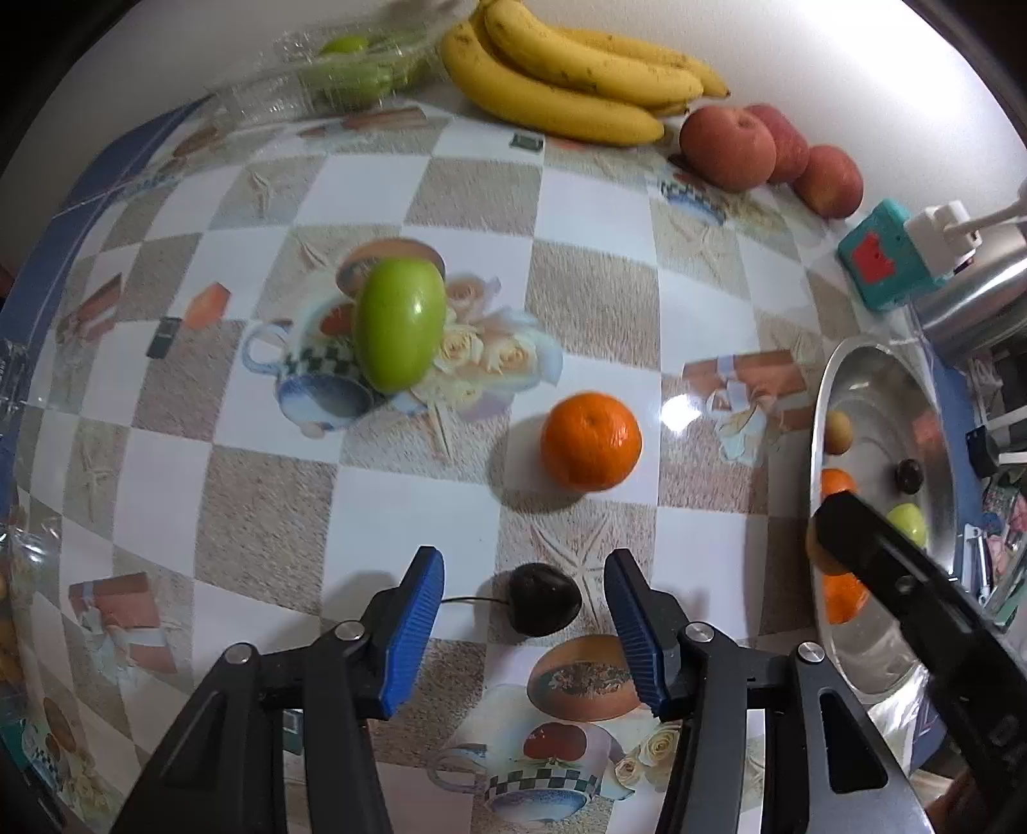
Prompt: In top-left-origin pixel coordinates, is the y of the green fruit @ [401, 302] minus the y of the small dark round fruit @ [543, 598] positive or negative?
Response: negative

Prompt: Rejecting the object shown lower in the frame, which of the small dark round fruit @ [543, 598] or the green fruit @ [401, 302] would be chosen?
Response: the green fruit

